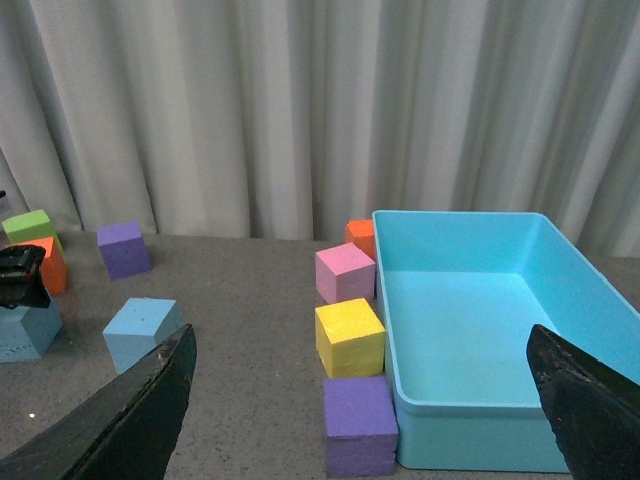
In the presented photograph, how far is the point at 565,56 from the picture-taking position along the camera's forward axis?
543 mm

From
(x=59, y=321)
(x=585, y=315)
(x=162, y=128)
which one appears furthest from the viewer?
(x=162, y=128)

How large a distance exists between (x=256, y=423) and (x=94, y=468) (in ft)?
1.19

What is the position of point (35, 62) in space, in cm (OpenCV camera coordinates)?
(-43.0, -26.9, 60.9)

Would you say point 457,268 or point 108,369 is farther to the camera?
point 457,268

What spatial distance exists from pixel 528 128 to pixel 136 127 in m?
0.61

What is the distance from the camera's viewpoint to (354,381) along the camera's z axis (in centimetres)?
36.6

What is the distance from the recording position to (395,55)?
60.1cm

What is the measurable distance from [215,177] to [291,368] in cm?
34.8

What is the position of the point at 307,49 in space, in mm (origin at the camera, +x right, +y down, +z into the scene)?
(-18, -276, 584)

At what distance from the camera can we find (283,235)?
0.72 meters

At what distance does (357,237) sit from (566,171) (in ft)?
1.22

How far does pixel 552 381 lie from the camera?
89 mm

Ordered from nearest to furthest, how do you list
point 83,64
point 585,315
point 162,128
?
point 585,315 → point 83,64 → point 162,128

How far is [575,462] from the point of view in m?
0.08

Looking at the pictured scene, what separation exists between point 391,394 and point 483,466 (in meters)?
0.10

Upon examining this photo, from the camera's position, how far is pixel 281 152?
2.097ft

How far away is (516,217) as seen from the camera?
572 millimetres

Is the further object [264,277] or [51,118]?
[51,118]

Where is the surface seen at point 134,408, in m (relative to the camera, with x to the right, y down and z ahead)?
(-0.033, 0.030, 0.072)

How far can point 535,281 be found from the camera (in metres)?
0.56

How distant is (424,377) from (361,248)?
0.21 meters
